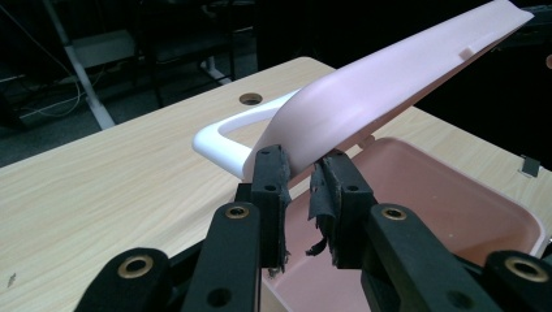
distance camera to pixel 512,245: 25 centimetres
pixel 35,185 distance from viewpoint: 42 centimetres
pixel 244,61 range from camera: 218 centimetres
